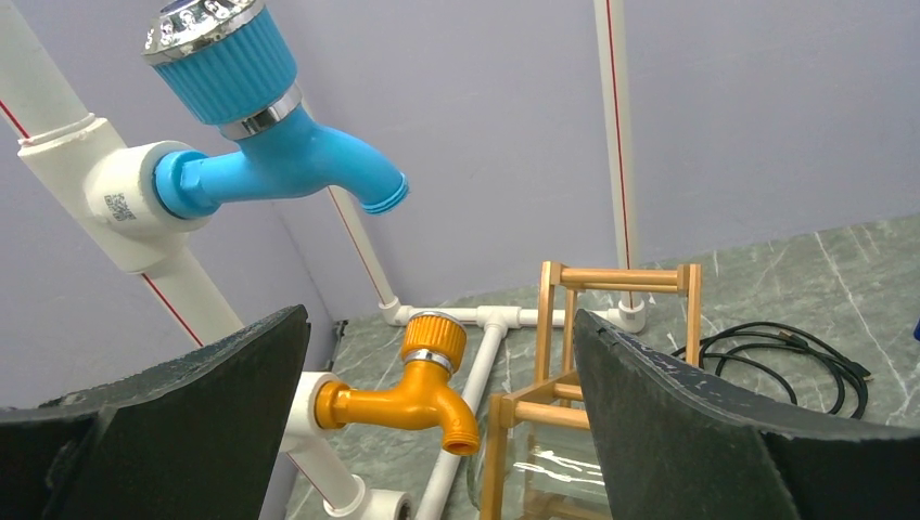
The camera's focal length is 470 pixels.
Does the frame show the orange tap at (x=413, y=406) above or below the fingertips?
below
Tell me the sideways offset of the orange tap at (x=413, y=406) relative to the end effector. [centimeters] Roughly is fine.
left 2 centimeters
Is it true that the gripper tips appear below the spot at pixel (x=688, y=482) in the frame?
no
